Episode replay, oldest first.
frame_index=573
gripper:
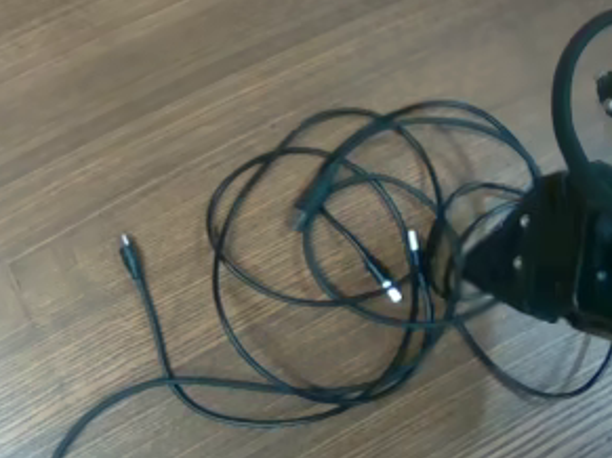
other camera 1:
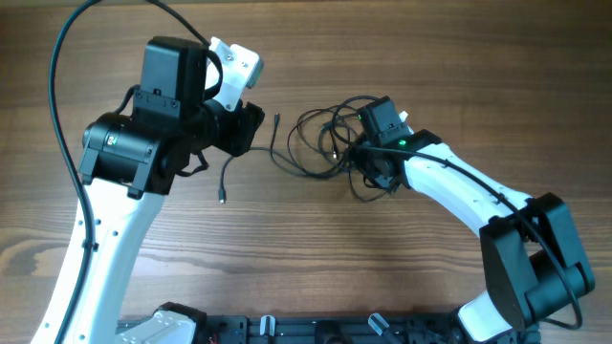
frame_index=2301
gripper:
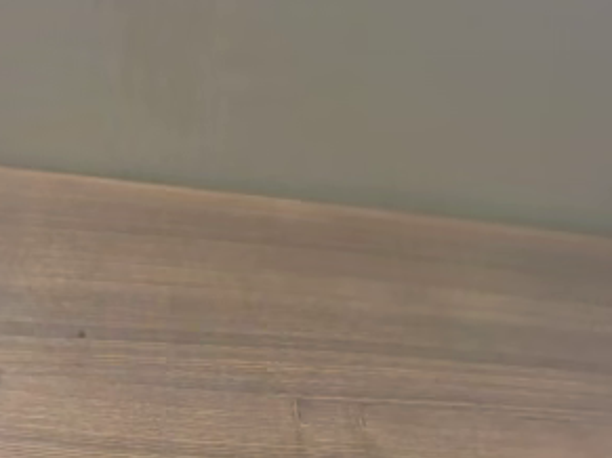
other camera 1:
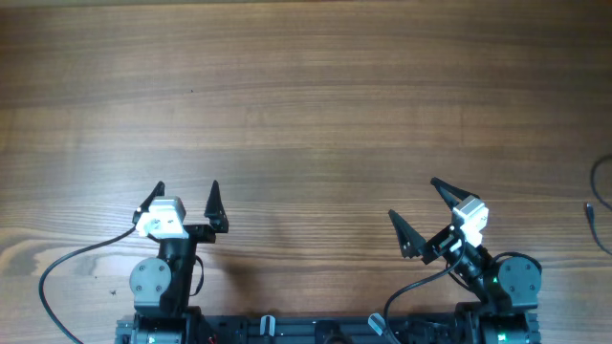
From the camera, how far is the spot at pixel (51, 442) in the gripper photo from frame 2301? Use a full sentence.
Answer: The camera sees the spot at pixel (51, 442) in the gripper photo from frame 2301 at a depth of 12.5 inches.
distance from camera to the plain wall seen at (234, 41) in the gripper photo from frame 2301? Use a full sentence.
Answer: Looking through the camera, the plain wall seen at (234, 41) in the gripper photo from frame 2301 is about 22.9 inches away.
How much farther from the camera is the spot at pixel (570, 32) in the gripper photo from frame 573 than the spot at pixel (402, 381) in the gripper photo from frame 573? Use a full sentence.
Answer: The spot at pixel (570, 32) in the gripper photo from frame 573 is more remote from the camera than the spot at pixel (402, 381) in the gripper photo from frame 573 by 3.8 inches.
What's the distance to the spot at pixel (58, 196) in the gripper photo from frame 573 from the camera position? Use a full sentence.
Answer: The scene depth at the spot at pixel (58, 196) in the gripper photo from frame 573 is 16.3 inches.
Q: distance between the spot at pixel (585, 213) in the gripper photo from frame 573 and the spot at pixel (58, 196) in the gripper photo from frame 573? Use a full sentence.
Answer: The distance separating the spot at pixel (585, 213) in the gripper photo from frame 573 and the spot at pixel (58, 196) in the gripper photo from frame 573 is roughly 11.6 inches.
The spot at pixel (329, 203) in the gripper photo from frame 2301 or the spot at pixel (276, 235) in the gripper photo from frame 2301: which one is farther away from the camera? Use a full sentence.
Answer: Of the two, the spot at pixel (329, 203) in the gripper photo from frame 2301 and the spot at pixel (276, 235) in the gripper photo from frame 2301, the farther is the spot at pixel (329, 203) in the gripper photo from frame 2301.
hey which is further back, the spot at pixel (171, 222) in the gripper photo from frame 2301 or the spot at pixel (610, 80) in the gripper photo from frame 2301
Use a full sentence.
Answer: From the camera's viewpoint, the farther of the spot at pixel (171, 222) in the gripper photo from frame 2301 and the spot at pixel (610, 80) in the gripper photo from frame 2301 is the spot at pixel (610, 80) in the gripper photo from frame 2301.
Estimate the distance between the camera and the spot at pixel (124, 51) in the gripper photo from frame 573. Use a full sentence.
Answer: The spot at pixel (124, 51) in the gripper photo from frame 573 sits 17.8 inches from the camera.
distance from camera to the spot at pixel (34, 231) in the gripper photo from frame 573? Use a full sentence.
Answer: The spot at pixel (34, 231) in the gripper photo from frame 573 is at a depth of 16.0 inches.
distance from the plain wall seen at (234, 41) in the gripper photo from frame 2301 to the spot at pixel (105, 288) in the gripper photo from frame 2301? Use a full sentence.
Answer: Measured in 3D, the distance from the plain wall seen at (234, 41) in the gripper photo from frame 2301 to the spot at pixel (105, 288) in the gripper photo from frame 2301 is 9.8 inches.
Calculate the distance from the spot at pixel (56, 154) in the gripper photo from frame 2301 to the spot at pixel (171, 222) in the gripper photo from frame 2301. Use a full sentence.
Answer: The actual distance between the spot at pixel (56, 154) in the gripper photo from frame 2301 and the spot at pixel (171, 222) in the gripper photo from frame 2301 is close to 5.5 inches.
